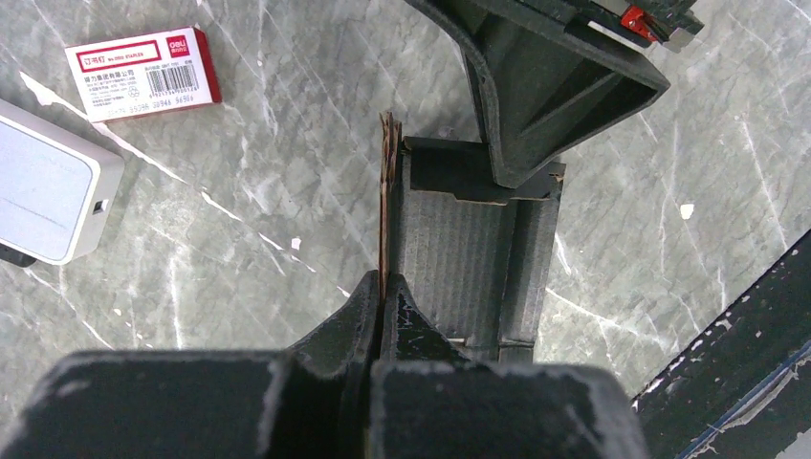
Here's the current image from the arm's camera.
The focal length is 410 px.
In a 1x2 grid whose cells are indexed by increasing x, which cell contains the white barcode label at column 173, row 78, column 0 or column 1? column 0
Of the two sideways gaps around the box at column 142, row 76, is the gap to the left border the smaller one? yes
